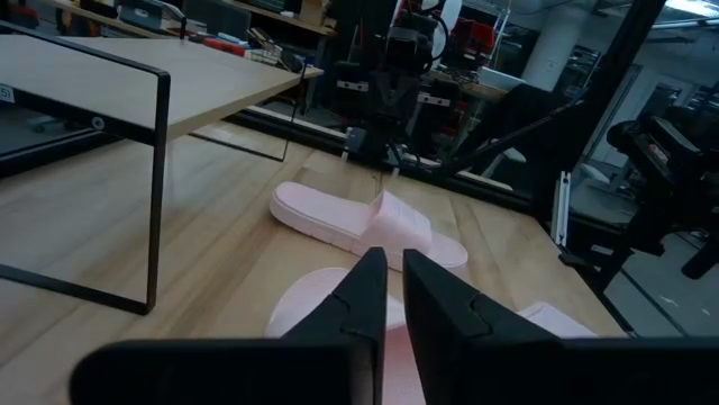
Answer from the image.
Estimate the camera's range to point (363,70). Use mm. 556
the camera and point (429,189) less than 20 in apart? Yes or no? no
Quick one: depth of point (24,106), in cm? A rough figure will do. 22
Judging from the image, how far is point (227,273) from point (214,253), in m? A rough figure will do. 0.03
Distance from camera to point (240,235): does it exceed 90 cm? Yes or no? no
